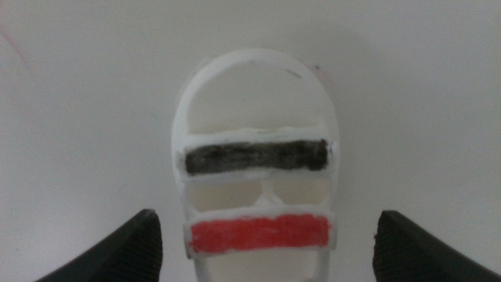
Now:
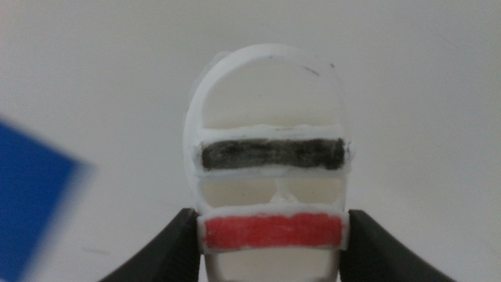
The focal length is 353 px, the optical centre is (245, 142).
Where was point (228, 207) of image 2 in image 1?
moved
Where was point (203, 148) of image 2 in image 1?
moved
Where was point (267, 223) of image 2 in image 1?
moved
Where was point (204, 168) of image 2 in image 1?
moved
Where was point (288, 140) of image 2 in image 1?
moved
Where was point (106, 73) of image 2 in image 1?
out of view
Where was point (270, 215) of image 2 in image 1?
moved
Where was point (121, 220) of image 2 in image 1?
out of view
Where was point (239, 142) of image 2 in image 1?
moved
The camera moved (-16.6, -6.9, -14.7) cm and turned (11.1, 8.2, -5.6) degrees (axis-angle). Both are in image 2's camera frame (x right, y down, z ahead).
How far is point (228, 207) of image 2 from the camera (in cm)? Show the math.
Same point in image 1: it moved, so can't triangulate
Depth by eye: about 9.9 cm
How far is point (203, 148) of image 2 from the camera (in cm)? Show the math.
Same point in image 1: it moved, so can't triangulate
Depth by eye: about 10.0 cm
